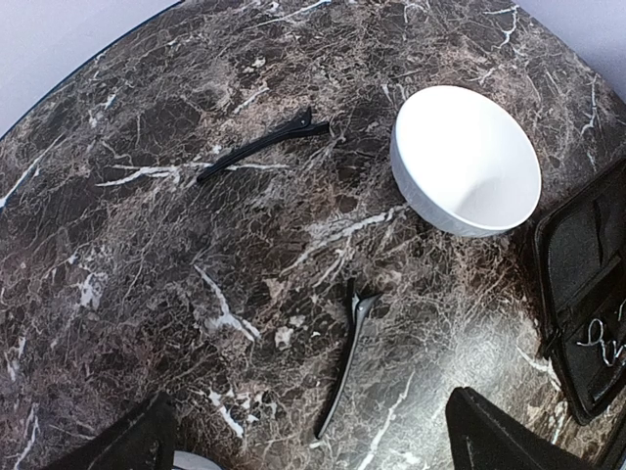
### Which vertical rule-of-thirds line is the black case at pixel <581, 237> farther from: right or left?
Left

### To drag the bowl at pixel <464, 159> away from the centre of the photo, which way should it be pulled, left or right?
Right

